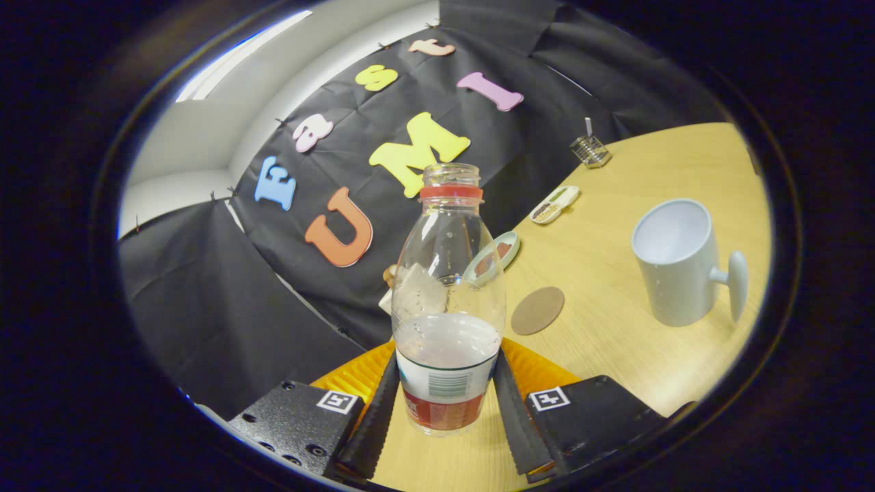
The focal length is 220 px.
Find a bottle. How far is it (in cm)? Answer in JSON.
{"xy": [448, 292], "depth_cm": 9.7}
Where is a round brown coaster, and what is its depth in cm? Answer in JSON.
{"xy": [539, 308], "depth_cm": 35.5}
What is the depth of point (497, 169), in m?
0.771
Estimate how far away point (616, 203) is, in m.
0.383
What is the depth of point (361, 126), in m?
0.814
